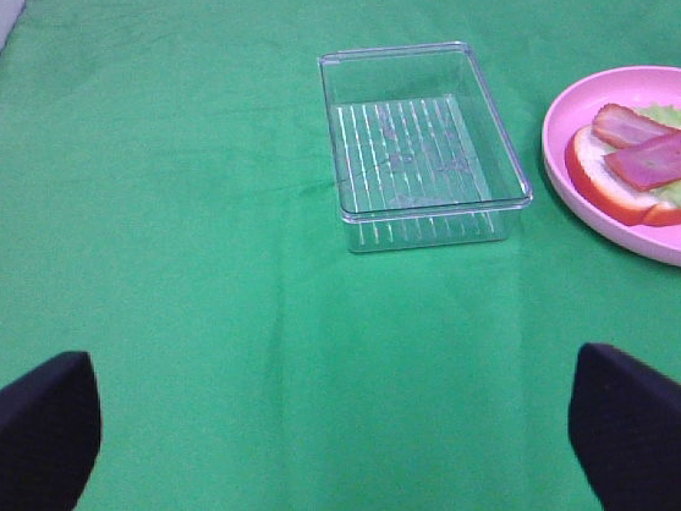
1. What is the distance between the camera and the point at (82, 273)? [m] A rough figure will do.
0.44 m.
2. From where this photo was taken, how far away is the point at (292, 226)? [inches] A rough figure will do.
18 in.
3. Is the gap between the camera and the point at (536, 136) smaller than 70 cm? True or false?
True.
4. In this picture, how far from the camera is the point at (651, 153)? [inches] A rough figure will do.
18 in.
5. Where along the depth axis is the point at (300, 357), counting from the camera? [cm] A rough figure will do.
40 cm.
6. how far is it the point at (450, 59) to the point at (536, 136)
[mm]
101 mm.
